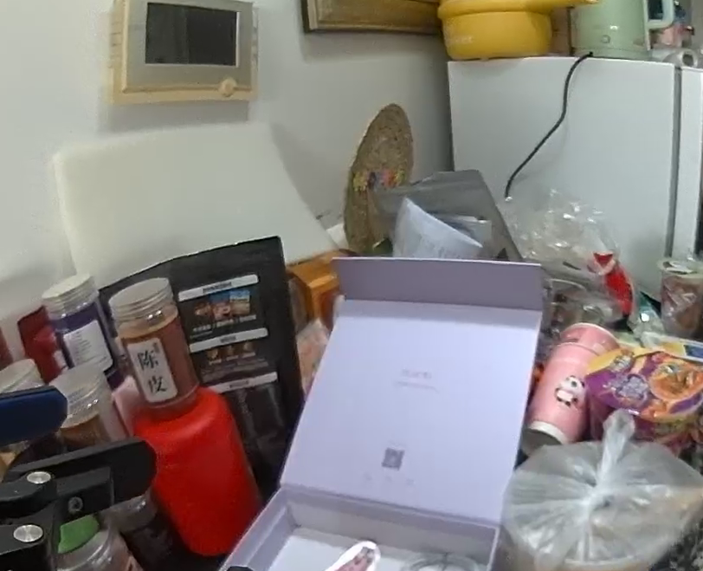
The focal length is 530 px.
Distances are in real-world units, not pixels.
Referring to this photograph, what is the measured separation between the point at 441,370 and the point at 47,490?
0.429 meters

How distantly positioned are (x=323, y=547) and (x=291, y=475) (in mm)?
77

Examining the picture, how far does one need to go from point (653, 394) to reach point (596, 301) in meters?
0.261

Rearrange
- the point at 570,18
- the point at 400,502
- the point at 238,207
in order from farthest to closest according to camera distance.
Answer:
the point at 570,18
the point at 238,207
the point at 400,502

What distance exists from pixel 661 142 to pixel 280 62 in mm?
664

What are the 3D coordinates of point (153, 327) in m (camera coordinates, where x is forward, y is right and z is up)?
(0.438, -0.171, -0.028)

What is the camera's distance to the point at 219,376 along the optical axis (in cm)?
54.3

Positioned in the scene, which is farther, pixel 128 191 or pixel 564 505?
pixel 128 191

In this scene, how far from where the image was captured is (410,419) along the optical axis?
0.483 m

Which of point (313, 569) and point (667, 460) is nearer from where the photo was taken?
point (667, 460)

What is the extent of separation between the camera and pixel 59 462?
0.417 feet

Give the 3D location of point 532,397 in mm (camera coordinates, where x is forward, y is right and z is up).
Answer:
(559, 201, -121)

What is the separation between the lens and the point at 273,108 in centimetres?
79.7

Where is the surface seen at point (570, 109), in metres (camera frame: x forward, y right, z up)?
(0.919, 0.390, 0.354)

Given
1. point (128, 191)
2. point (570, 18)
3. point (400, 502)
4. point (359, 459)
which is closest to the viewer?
point (400, 502)

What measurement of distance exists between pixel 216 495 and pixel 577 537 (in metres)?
0.328

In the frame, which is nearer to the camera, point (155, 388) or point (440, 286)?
point (155, 388)

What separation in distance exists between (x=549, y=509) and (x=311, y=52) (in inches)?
30.45

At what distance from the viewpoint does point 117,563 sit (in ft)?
1.290

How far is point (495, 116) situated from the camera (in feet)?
3.319

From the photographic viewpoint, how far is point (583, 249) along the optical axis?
738 mm

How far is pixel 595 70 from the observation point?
86.5 cm

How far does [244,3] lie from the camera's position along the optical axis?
0.687 m
